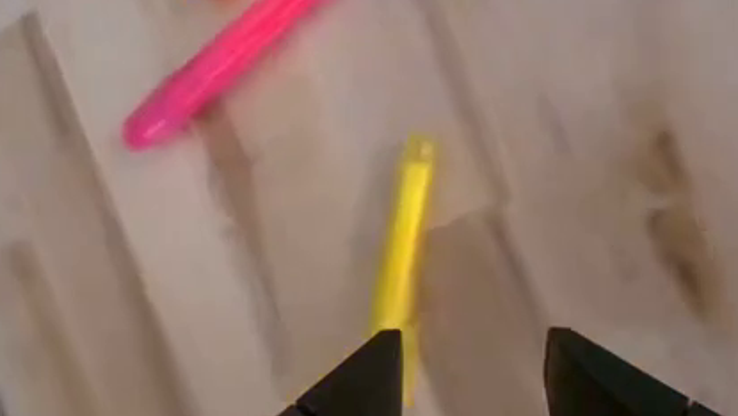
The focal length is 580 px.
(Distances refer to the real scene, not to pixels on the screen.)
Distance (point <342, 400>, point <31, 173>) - 19.7 cm
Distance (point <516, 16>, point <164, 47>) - 11.4 cm
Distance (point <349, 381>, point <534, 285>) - 9.2 cm
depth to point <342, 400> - 7.4 cm
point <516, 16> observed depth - 15.6 cm
